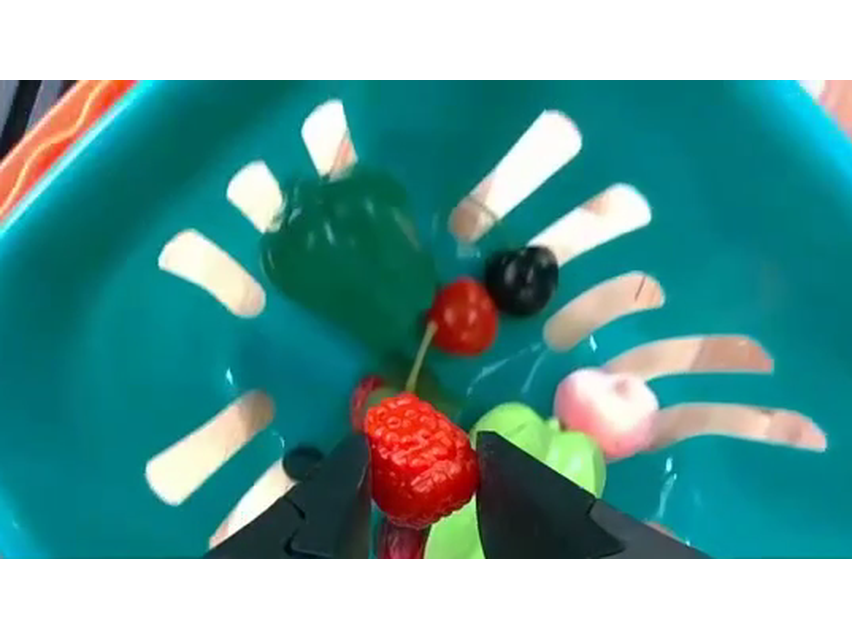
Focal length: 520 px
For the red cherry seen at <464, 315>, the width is 2.4 cm.
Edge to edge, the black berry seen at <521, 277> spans 2.4 cm.
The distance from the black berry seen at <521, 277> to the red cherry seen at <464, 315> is 2.3 cm.
